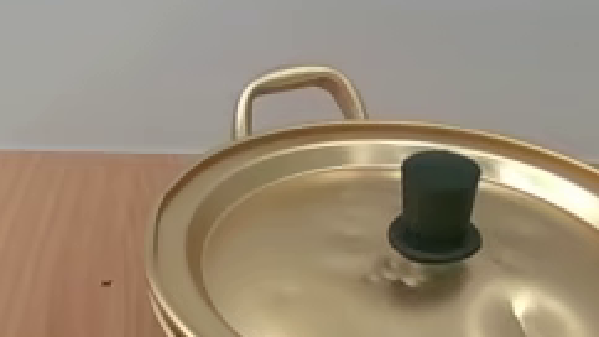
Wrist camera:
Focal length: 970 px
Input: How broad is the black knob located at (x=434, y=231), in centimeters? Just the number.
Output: 2
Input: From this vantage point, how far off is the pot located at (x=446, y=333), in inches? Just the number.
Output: 10
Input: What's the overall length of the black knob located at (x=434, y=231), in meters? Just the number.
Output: 0.03
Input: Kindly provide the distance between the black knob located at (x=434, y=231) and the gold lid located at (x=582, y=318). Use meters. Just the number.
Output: 0.05
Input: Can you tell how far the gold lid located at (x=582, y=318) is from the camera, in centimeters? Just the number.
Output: 27
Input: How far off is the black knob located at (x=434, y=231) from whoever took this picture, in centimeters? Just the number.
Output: 28
